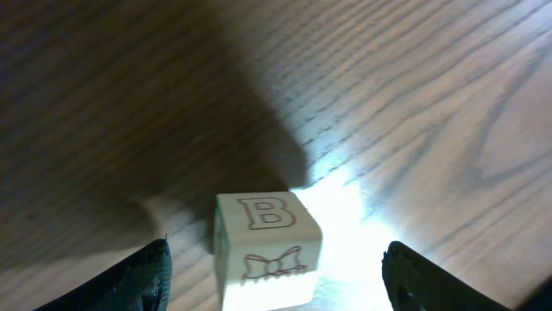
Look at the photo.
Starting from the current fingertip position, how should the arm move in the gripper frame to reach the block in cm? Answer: 0.2 centimetres to the left; 1.5 centimetres up; 0.4 centimetres back
